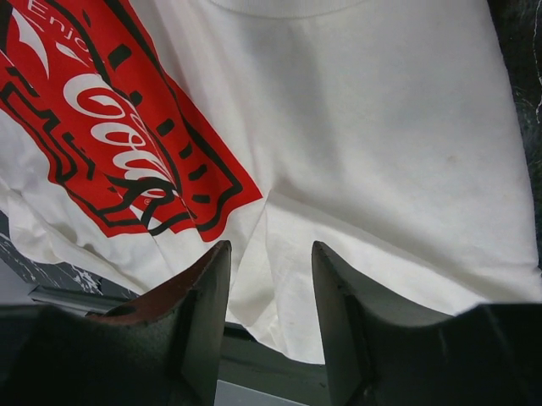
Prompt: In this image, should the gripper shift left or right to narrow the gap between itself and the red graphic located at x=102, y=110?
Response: left

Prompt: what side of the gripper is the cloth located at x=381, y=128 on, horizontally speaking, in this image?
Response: right

